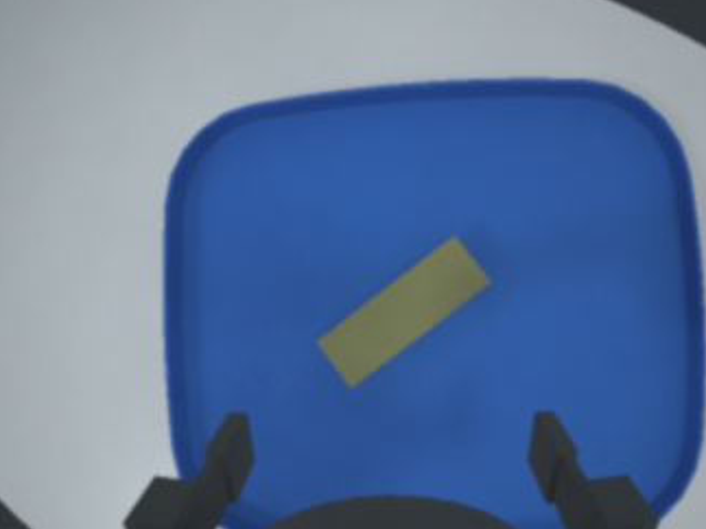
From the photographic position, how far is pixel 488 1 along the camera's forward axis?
24.2cm

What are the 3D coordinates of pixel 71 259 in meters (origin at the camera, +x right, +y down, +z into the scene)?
(-0.191, -0.008, 0.279)

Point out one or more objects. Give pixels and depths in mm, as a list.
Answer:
- block (403, 311): 210 mm
- tray (471, 388): 215 mm

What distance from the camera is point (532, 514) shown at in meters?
0.200

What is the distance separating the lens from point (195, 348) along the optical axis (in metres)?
0.247

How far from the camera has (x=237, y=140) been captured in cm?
25.7

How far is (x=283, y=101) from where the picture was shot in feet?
0.777

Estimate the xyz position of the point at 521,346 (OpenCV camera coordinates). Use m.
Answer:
(0.081, 0.039, 0.213)

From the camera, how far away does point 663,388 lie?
0.638 feet

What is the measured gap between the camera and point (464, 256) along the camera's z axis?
0.681ft

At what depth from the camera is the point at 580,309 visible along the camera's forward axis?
209mm

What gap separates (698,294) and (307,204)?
0.205m
